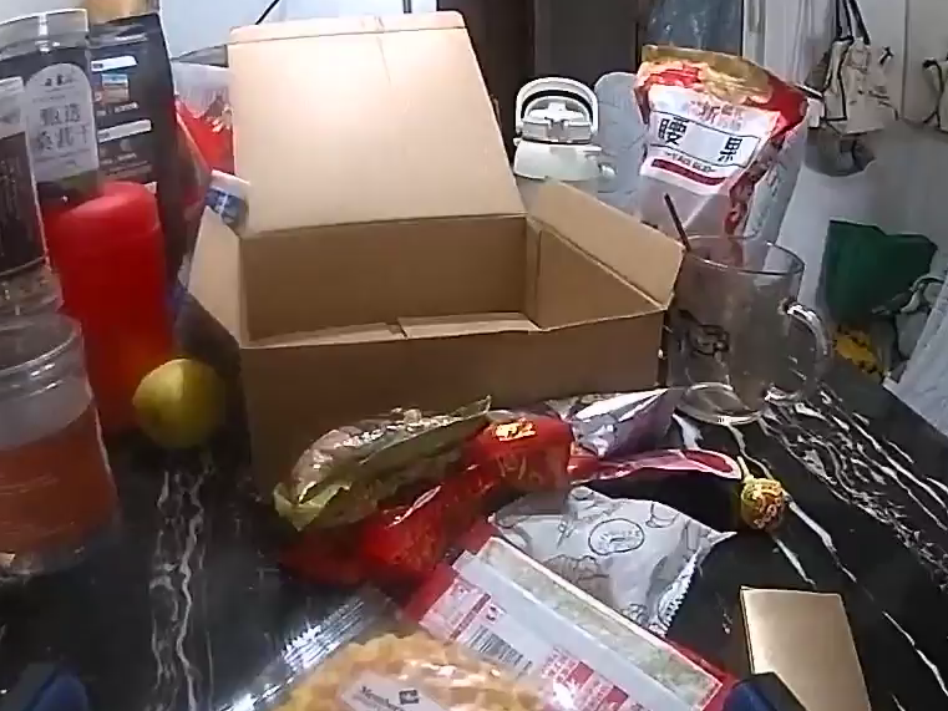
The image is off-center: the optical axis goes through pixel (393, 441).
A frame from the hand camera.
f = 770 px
> Estimate the camera-relative 3D coordinates of the red bottle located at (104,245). Units: centimetres. Axes: x forward, y left, z up.
(42.2, 17.3, 12.1)
> In the camera's frame, with x forward, y left, z up, what is the (x, y, z) position of the lemon in centimetres?
(43.3, 12.4, 2.7)
> Locate the red-edged packet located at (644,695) in 3D relative to the camera. Output x, y, z in centimetres, where the axes are x forward, y left, z up.
(25.5, -9.0, -8.8)
